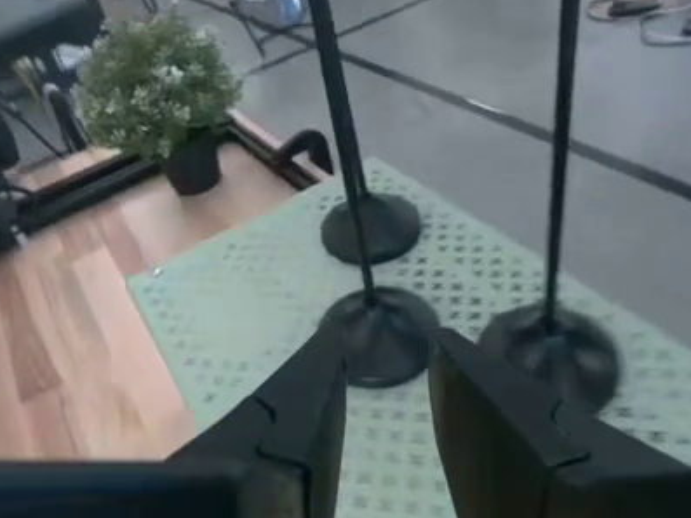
> I need the width of the small green potted plant. [cm]
15.5
> Straight-line distance, the small green potted plant seen at 162,86 to the black holder seen at 540,334 in cm?
46.6
> Compare the small green potted plant with the black holder seen at 540,334: which one is closer to the camera?
black holder
